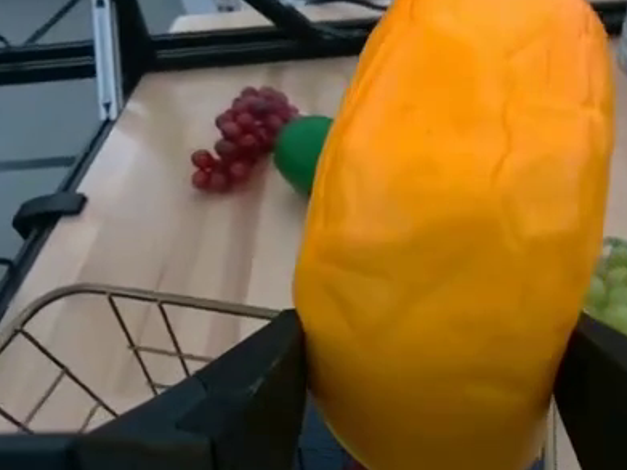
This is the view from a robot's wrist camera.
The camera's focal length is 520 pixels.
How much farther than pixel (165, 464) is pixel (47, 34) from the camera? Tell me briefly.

293.0 centimetres behind.

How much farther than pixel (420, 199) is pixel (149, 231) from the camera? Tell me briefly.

38.4 centimetres behind.

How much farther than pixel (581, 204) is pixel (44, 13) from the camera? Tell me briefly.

309.0 centimetres behind.

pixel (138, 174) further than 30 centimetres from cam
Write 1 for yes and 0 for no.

1

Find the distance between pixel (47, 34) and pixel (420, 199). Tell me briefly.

~341.3 centimetres

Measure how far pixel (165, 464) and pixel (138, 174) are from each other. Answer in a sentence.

My estimate is 50.8 centimetres.

